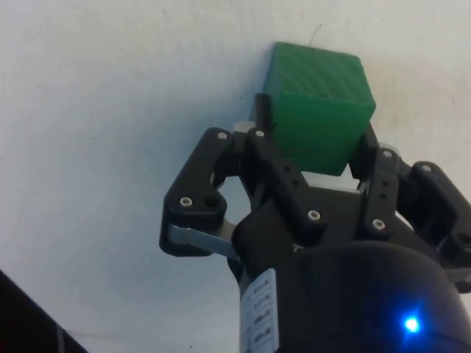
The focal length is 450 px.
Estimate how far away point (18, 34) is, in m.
0.248
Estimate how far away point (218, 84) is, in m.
0.271
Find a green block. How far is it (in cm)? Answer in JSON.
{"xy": [318, 88], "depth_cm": 22.8}
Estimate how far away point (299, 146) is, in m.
0.242
